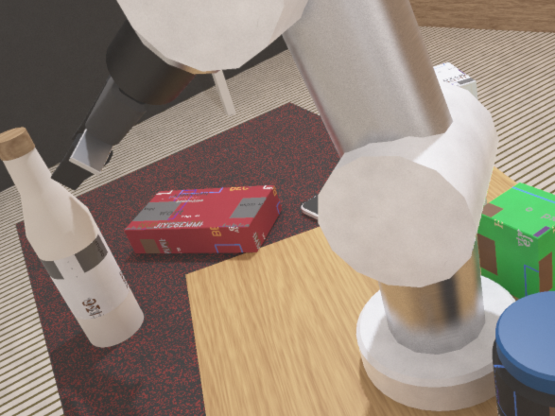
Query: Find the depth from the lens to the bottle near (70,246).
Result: About 55.2 cm.
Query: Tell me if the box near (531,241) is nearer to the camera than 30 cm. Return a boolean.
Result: False
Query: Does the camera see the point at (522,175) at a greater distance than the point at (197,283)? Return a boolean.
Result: True
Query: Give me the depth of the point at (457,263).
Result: About 35.6 cm.
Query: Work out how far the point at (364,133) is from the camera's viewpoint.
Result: About 35.0 cm.
